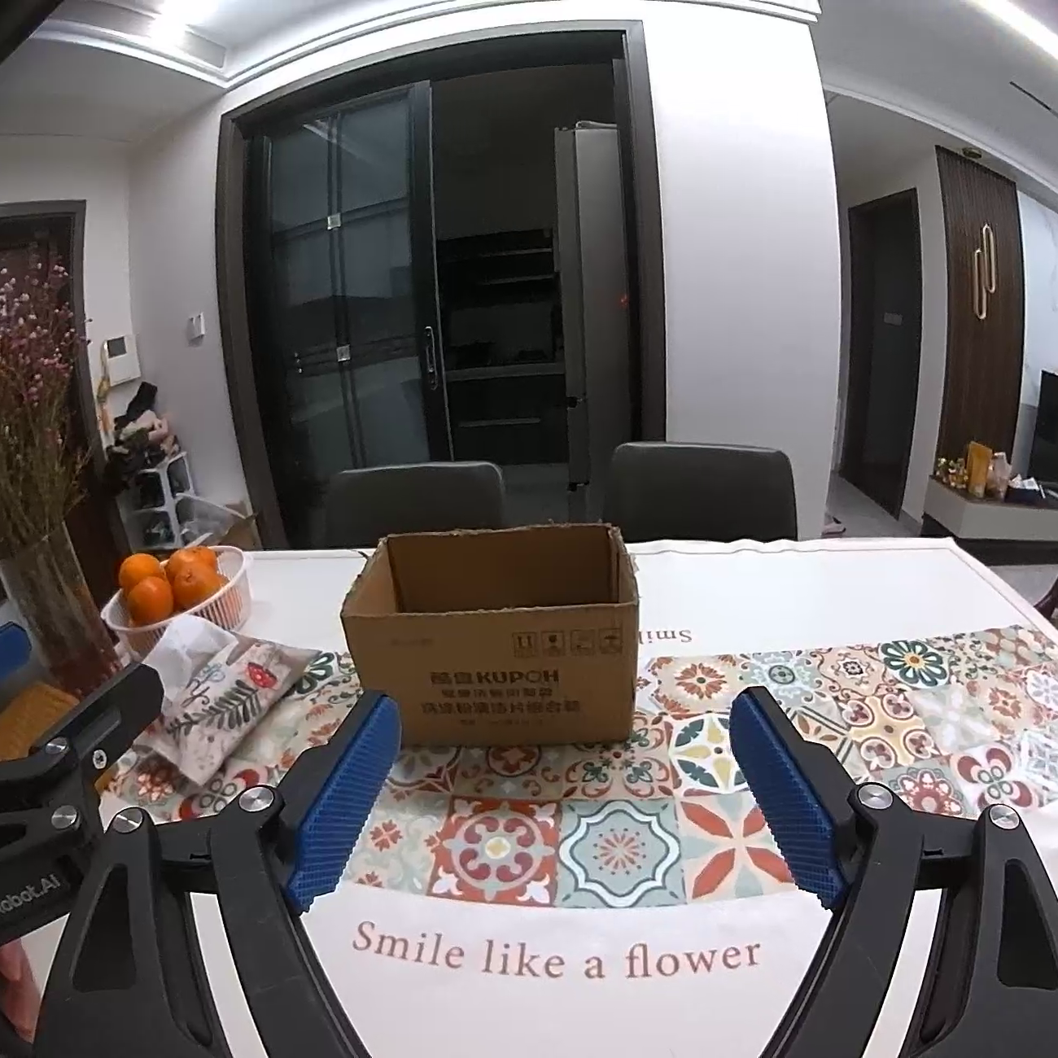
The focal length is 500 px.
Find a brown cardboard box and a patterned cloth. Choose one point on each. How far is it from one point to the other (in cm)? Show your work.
Brown cardboard box: at (498, 637), depth ~ 36.2 cm
Patterned cloth: at (968, 721), depth ~ 37.3 cm
Difference in the image plane ~ 47.9 cm
Depth difference = 37.3 - 36.2 = 1.1 cm
Total distance = sqrt(difference in the image plane**2 + depth difference**2) = sqrt(47.9**2 + 1.1**2) = 47.9 cm
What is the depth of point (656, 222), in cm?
120.3
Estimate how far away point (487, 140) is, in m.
2.483
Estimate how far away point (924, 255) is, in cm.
185.9
